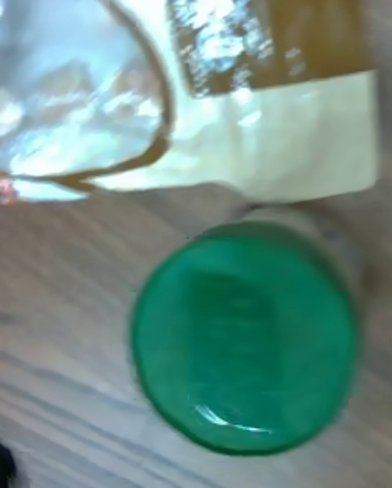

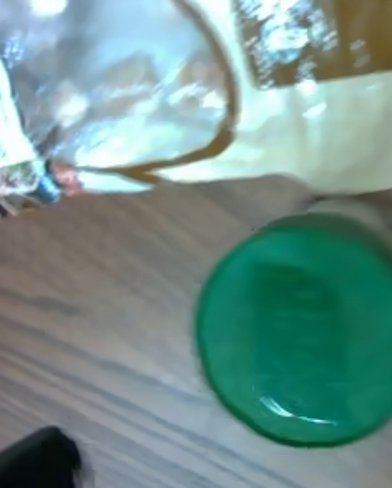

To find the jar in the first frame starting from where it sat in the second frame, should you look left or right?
left

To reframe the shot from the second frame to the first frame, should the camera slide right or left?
right

